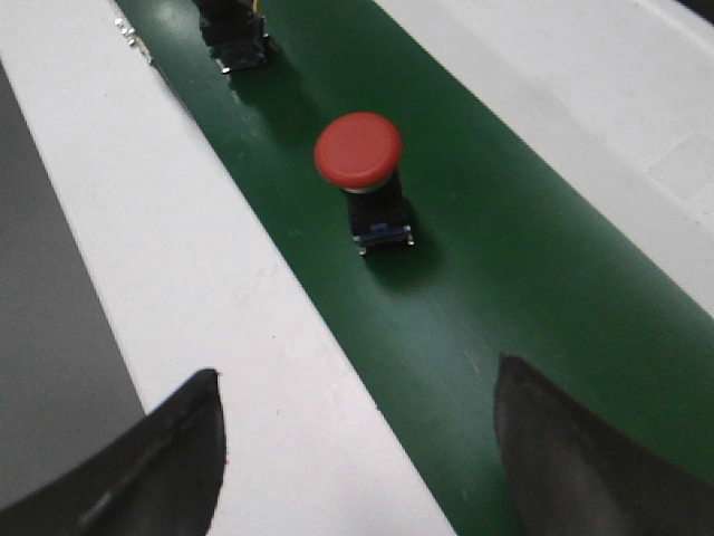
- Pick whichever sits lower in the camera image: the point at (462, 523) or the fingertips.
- the point at (462, 523)
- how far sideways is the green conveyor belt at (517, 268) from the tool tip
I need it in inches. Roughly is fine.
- right by 3 in
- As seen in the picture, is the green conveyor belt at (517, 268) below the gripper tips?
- no
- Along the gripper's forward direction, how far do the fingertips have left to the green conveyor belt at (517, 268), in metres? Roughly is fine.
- 0.16 m
